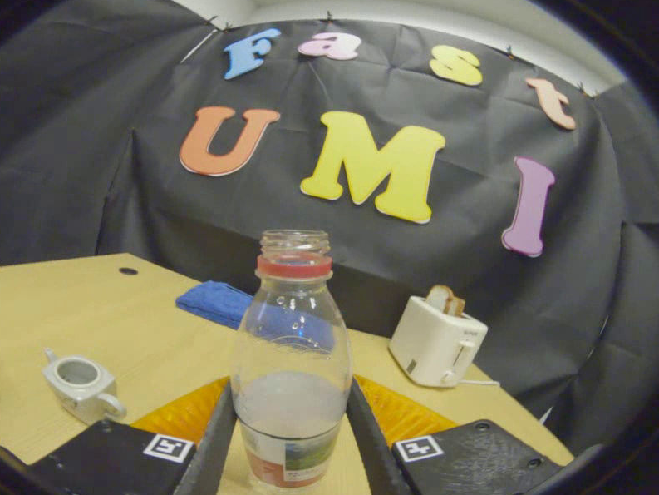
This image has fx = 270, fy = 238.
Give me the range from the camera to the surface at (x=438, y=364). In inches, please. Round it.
17 in
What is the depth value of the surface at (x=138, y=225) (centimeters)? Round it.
84 cm
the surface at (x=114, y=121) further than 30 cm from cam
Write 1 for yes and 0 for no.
1
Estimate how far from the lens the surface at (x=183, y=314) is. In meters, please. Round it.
0.48 m
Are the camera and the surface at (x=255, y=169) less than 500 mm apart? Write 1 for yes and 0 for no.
0
